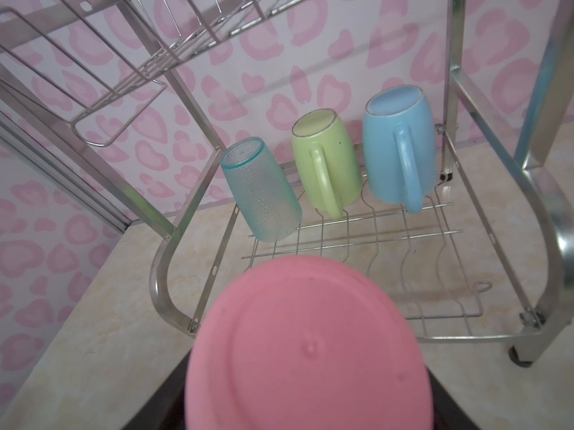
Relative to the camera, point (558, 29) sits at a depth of 10.6cm.
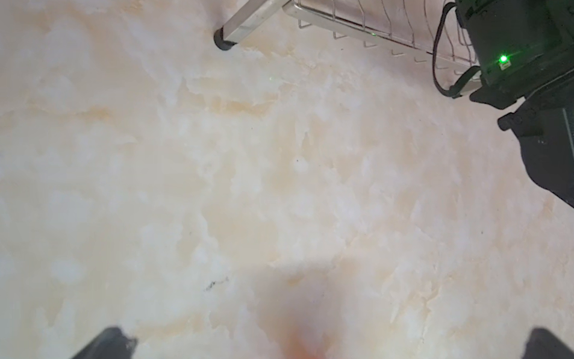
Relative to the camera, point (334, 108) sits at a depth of 36.6cm.
